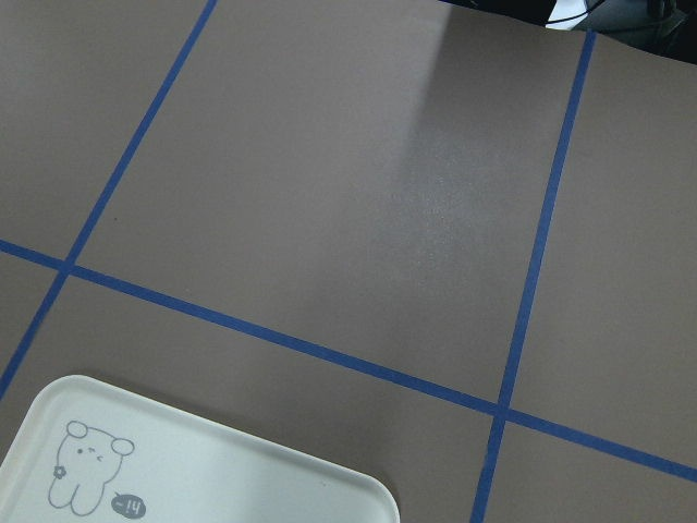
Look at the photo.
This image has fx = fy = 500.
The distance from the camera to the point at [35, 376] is 42.4 cm.
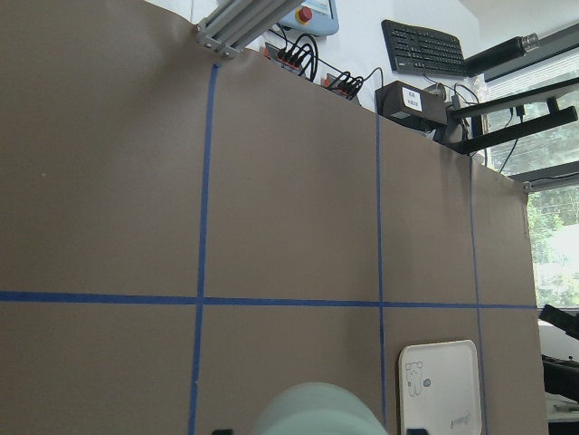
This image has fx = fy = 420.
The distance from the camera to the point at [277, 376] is 62.6 cm.
